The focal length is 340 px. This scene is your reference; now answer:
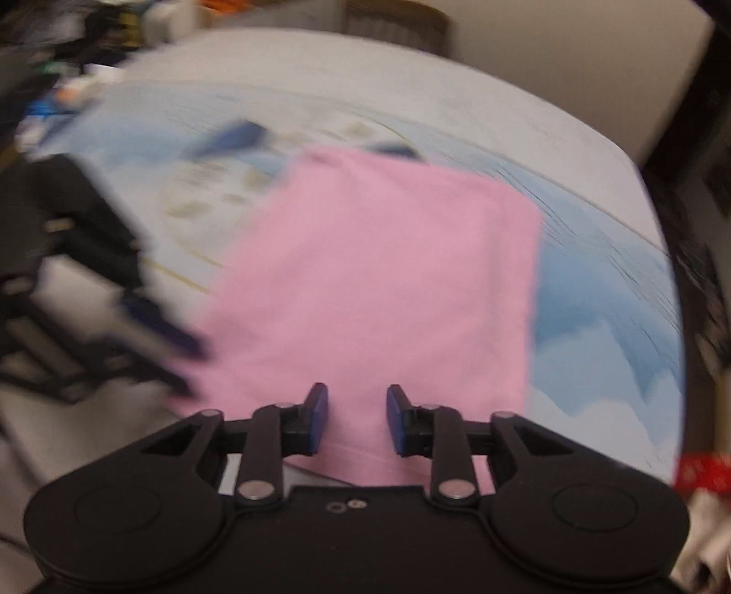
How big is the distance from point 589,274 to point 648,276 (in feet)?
0.395

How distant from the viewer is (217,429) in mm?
85

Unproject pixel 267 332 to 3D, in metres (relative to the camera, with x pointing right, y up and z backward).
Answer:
(-0.059, -0.009, -0.221)

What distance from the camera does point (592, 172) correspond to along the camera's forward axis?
0.386 metres

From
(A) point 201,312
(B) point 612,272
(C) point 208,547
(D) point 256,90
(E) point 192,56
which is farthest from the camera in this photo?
(E) point 192,56

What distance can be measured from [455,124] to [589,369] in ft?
1.122

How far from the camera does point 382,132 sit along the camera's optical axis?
358mm

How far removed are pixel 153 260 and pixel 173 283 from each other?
3.6 centimetres

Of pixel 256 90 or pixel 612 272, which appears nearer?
pixel 612 272

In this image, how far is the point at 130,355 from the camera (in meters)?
0.131

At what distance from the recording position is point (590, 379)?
0.234 meters

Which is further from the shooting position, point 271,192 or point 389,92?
point 389,92

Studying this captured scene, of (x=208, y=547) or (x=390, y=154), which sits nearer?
(x=208, y=547)

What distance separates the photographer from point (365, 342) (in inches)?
8.81

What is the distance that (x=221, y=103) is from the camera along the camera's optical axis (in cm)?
38.1

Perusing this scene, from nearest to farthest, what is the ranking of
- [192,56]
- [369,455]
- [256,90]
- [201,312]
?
[369,455] < [201,312] < [256,90] < [192,56]

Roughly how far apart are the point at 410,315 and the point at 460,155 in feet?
0.770

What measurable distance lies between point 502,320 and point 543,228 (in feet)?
0.458

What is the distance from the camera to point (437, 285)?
0.828 feet

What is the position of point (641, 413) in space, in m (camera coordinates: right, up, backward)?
(0.260, -0.086, -0.224)

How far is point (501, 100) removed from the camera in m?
0.450

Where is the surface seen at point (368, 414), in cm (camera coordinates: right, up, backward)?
(0.7, -5.5, -19.5)

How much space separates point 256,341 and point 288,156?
0.212 m
